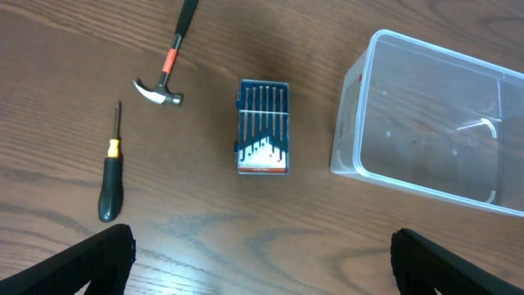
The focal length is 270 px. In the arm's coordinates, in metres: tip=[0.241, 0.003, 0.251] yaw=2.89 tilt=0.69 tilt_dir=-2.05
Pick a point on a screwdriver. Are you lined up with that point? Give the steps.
Screwdriver: pixel (111, 192)
Where the gripper would land if lowered vertically: (225, 213)
Offset right in the picture ≈ -0.136 m
Offset up in the picture ≈ 0.024 m
Picture right, in the arm's axes = (cos(yaw), sin(yaw)) = (cos(2.89), sin(2.89)) = (-0.969, 0.249)
Picture up, in the arm's axes = (-sin(yaw), cos(yaw)) = (-0.249, -0.969)
Move = offset right · picture right + offset up · picture up = -0.136 · (-0.969, 0.249) + 0.024 · (-0.249, -0.969) = (0.126, -0.057) m
New position = tip + move = (0.241, 0.003) + (0.126, -0.057) = (0.367, -0.054) m
Length of the move = √(0.126² + (-0.057)²) = 0.138 m
Lined up (within 0.02 m)? 0.138 ≥ 0.02, so no
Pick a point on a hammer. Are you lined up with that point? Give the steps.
Hammer: pixel (160, 95)
Where the gripper would land if lowered vertically: (225, 213)
Offset right in the picture ≈ -0.091 m
Offset up in the picture ≈ 0.153 m
Picture right, in the arm's axes = (cos(yaw), sin(yaw)) = (cos(2.89), sin(2.89)) = (-0.969, 0.249)
Picture up, in the arm's axes = (-sin(yaw), cos(yaw)) = (-0.249, -0.969)
Move = offset right · picture right + offset up · picture up = -0.091 · (-0.969, 0.249) + 0.153 · (-0.249, -0.969) = (0.050, -0.171) m
New position = tip + move = (0.241, 0.003) + (0.050, -0.171) = (0.291, -0.168) m
Length of the move = √(0.050² + (-0.171)²) = 0.178 m
Lined up (within 0.02 m)? 0.178 ≥ 0.02, so no
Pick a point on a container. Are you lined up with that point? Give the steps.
Container: pixel (428, 142)
Where the gripper would land if lowered vertically: (225, 213)
Offset right in the picture ≈ 0.313 m
Offset up in the picture ≈ 0.109 m
Picture right, in the arm's axes = (cos(yaw), sin(yaw)) = (cos(2.89), sin(2.89)) = (-0.969, 0.249)
Picture up, in the arm's axes = (-sin(yaw), cos(yaw)) = (-0.249, -0.969)
Move = offset right · picture right + offset up · picture up = 0.313 · (-0.969, 0.249) + 0.109 · (-0.249, -0.969) = (-0.330, -0.028) m
New position = tip + move = (0.241, 0.003) + (-0.330, -0.028) = (-0.089, -0.025) m
Length of the move = √((-0.330)² + (-0.028)²) = 0.331 m
Lined up (within 0.02 m)? 0.331 ≥ 0.02, so no
